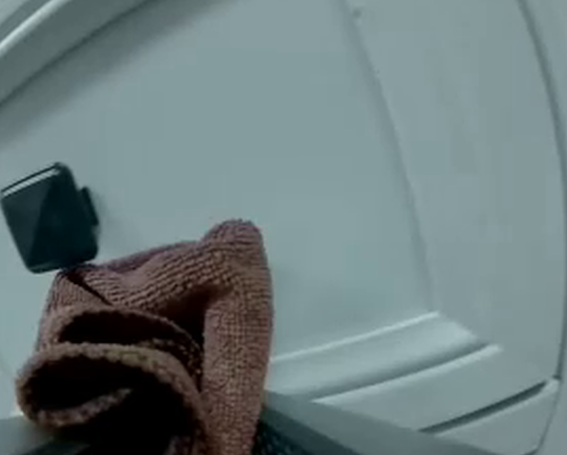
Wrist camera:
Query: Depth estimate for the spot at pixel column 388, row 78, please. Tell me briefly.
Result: The spot at pixel column 388, row 78 is at a depth of 8.2cm.
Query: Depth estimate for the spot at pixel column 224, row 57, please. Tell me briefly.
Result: The spot at pixel column 224, row 57 is at a depth of 8.1cm.
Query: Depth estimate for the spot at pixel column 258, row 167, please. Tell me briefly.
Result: The spot at pixel column 258, row 167 is at a depth of 9.0cm.
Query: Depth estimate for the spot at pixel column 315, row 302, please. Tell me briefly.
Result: The spot at pixel column 315, row 302 is at a depth of 10.2cm.
